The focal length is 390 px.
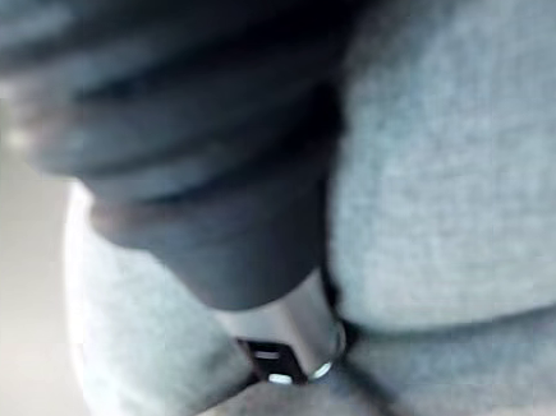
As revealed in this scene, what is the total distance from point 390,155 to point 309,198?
0.02 metres

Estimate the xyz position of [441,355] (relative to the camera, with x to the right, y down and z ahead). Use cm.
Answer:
(3.5, 3.2, 7.7)

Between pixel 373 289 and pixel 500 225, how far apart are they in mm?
27

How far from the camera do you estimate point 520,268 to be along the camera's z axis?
0.232 ft

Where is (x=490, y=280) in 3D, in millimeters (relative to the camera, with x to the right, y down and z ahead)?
(42, 14, 72)

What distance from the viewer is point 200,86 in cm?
5.6

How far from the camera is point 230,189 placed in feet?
0.20

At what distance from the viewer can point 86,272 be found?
90 millimetres

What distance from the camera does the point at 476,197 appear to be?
68 mm

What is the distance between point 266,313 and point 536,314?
0.178ft

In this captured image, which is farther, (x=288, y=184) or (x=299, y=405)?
(x=299, y=405)

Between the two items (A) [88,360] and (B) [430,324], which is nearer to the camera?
(B) [430,324]

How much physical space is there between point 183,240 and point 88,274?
3.8 cm

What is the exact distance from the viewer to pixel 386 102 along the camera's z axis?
62 millimetres

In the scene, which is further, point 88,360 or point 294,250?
point 88,360

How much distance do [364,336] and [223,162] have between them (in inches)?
2.14

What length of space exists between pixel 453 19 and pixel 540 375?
0.06 metres

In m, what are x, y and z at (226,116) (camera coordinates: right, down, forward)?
(-0.007, -0.013, 0.058)

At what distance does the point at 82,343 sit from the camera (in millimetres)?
96

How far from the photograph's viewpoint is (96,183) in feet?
0.22

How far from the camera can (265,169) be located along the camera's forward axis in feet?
0.20
